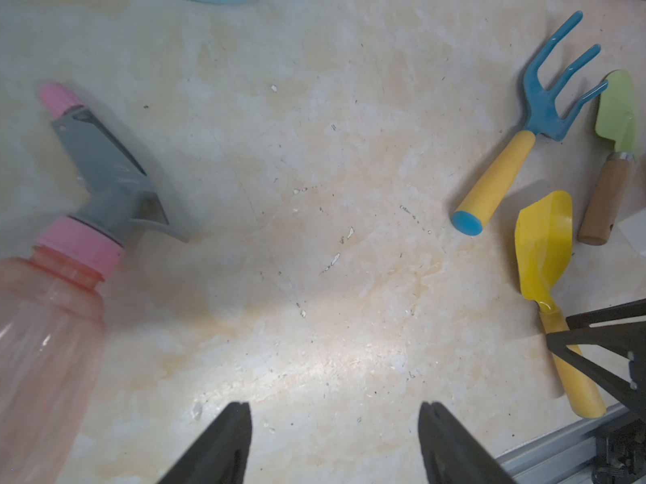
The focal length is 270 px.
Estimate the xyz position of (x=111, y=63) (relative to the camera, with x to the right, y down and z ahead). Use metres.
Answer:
(-0.115, -0.091, 0.152)

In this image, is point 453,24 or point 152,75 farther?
point 453,24

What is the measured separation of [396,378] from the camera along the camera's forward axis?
8.18 inches

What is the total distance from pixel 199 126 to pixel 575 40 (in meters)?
0.361

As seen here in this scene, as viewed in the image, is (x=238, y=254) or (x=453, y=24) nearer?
(x=238, y=254)

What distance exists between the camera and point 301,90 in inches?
7.26

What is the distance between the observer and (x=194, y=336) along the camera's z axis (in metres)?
0.163

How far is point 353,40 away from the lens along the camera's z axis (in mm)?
196

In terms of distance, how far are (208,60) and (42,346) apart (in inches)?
6.34

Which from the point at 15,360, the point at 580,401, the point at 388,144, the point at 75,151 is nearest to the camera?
the point at 15,360

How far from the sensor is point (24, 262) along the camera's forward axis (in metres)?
0.113

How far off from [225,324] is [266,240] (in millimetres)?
56

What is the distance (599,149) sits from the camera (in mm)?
285

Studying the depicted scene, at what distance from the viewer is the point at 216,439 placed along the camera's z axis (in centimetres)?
7.0

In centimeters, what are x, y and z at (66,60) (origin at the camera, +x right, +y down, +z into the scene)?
(-13.4, -8.9, 14.6)

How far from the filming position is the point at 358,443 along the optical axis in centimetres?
19.7

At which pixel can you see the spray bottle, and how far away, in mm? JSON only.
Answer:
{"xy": [14, 335], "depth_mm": 109}

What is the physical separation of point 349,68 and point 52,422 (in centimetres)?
24.7
